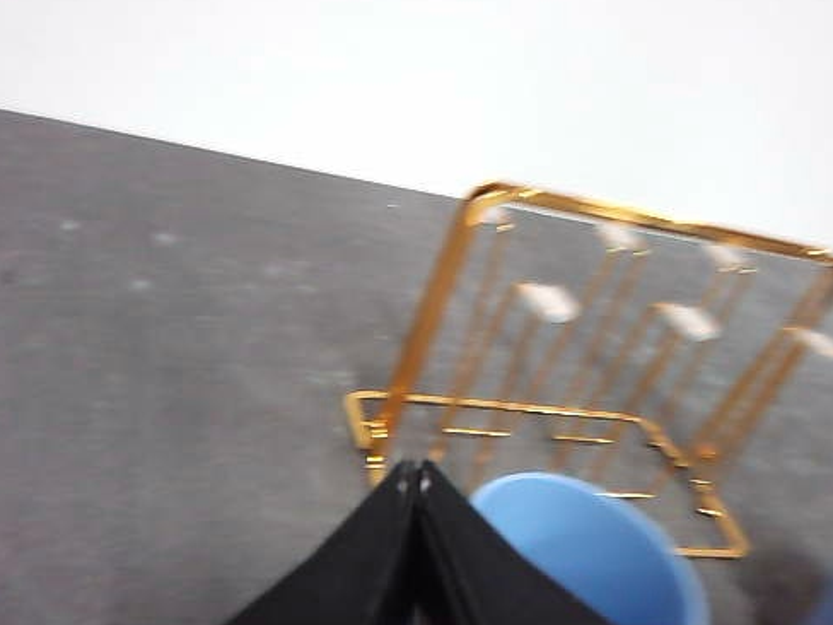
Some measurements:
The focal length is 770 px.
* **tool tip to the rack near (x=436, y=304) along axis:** 10 inches.
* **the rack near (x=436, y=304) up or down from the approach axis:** Down.
